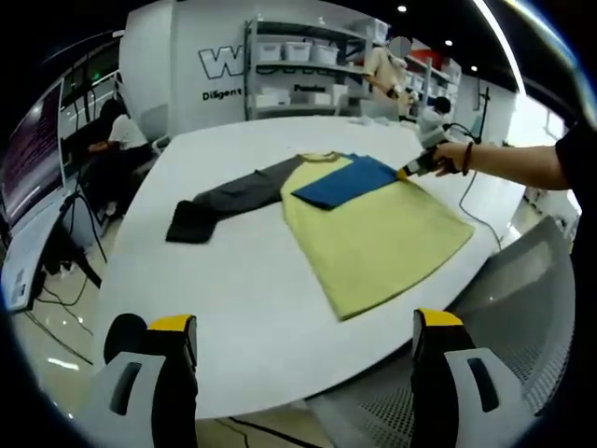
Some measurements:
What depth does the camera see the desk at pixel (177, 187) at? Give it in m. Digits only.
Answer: 0.409
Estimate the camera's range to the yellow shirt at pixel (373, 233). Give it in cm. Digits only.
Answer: 30.2
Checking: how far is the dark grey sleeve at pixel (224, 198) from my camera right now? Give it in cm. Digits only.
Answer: 35.7
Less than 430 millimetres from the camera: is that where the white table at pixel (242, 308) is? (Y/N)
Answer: Y.
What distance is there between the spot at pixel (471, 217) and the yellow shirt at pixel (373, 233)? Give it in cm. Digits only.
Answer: 30.3
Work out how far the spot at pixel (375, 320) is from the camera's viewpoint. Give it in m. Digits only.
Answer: 0.191
